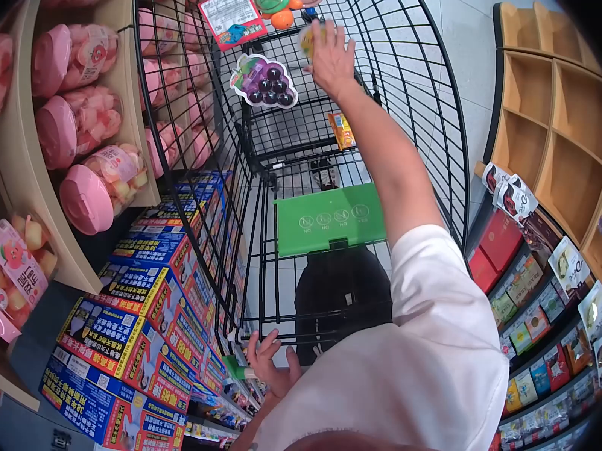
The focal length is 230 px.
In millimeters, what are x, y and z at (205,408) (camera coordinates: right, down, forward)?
(-544, 1085, 958)

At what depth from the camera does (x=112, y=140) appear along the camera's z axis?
14.36 inches

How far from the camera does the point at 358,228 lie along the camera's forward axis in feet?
1.58

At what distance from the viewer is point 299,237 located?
0.50m

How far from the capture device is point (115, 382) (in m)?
0.22

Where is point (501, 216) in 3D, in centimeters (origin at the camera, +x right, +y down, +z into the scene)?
(115.1, -6.3, 95.1)

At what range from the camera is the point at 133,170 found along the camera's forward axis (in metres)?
0.37

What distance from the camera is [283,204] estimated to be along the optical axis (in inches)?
22.14

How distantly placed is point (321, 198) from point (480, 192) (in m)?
1.18

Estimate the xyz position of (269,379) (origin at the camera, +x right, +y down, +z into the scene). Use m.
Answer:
(-0.052, 0.277, 0.346)

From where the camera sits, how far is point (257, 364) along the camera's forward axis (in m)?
0.36

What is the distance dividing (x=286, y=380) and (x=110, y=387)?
318 mm

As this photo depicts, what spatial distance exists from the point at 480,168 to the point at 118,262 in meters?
1.64

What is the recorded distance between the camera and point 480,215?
114.1 centimetres

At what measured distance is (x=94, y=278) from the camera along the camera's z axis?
0.28 metres

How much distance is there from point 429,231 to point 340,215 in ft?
0.97

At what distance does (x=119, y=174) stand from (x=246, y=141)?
38.4cm

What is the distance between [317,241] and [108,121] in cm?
52.3
